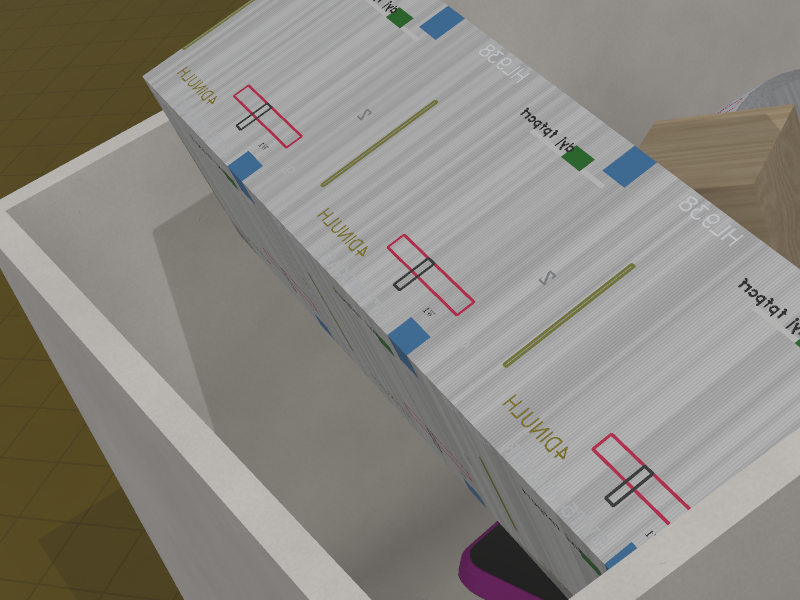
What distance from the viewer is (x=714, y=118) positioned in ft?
1.356

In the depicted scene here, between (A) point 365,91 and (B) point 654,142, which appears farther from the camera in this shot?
(B) point 654,142

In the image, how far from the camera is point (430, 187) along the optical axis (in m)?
0.334

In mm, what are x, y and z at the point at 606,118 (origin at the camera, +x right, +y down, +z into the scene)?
(79, -69, 541)

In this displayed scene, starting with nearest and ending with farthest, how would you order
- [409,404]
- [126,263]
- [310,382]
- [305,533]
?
[305,533]
[409,404]
[126,263]
[310,382]

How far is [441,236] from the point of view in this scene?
12.76 inches

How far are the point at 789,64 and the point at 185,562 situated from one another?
322 mm

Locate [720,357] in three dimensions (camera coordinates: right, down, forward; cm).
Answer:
(6.4, 1.2, 28.4)

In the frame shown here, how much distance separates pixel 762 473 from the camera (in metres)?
0.259

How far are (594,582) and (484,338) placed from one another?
0.229 ft

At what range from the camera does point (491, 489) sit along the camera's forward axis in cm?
33.1

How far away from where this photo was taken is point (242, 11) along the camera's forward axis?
39.4cm

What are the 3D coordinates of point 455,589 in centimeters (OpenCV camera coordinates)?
(2.2, 11.3, 54.9)

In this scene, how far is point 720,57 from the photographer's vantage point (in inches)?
22.09

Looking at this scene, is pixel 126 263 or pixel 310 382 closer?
pixel 126 263

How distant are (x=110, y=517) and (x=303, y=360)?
0.185 meters

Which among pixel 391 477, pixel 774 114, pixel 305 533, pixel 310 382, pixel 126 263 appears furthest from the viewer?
pixel 391 477

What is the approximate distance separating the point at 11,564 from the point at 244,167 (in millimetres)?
348

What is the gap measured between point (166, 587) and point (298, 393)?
13.8 cm

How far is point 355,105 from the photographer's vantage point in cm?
35.8

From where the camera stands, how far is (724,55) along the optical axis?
1.843 ft

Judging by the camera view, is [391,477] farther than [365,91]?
Yes

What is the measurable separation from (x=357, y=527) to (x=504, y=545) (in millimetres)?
167
